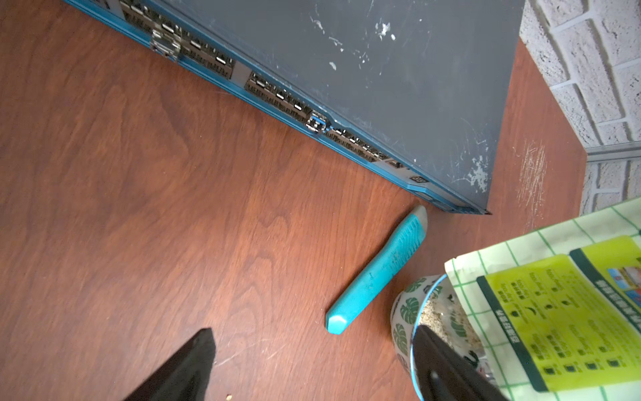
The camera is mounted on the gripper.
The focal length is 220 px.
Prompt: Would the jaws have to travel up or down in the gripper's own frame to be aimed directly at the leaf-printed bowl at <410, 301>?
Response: Down

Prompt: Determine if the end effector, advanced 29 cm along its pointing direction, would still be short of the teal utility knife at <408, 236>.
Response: No

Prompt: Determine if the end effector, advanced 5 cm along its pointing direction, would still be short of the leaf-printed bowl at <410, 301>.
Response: Yes

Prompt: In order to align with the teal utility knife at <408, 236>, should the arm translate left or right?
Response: Right

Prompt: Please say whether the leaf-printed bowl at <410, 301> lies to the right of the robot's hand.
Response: Yes

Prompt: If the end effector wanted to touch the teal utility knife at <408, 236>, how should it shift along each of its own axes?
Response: 9.7 cm to the right; 4.3 cm down; 13.4 cm forward

